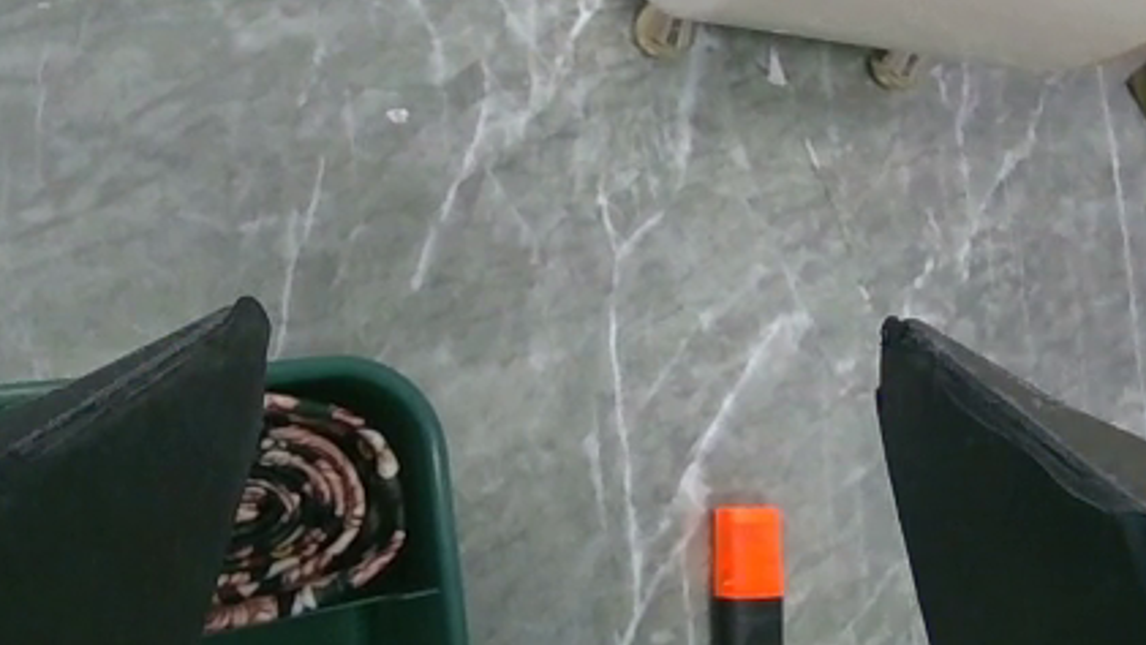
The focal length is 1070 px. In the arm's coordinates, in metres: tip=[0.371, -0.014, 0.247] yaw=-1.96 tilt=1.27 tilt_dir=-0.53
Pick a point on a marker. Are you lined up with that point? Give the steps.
Marker: pixel (744, 532)
Going straight down, the gripper lands at: (343, 468)
Error right in the image ≈ 0.157 m
Error up in the image ≈ -0.009 m
Image right, in the arm's axes = (cos(yaw), sin(yaw)) = (cos(-1.96), sin(-1.96)) = (-0.379, -0.925)
Image up, in the arm's axes = (-sin(yaw), cos(yaw)) = (0.925, -0.379)
Move = error right × image right + error up × image up = 0.157 × (-0.379, -0.925) + (-0.009) × (0.925, -0.379) = (-0.068, -0.142) m
New position = tip + move = (0.371, -0.014) + (-0.068, -0.142) = (0.303, -0.156) m
Distance to move = √((-0.068)² + (-0.142)²) = 0.157 m
Lined up (within 0.02 m)? 0.157 ≥ 0.02, so no
